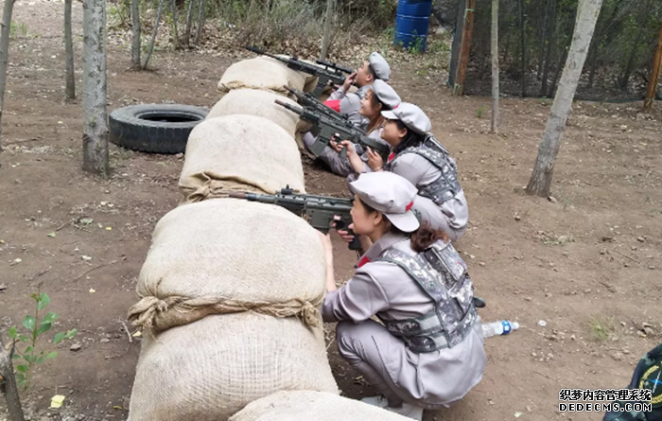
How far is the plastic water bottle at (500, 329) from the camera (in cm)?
352.3
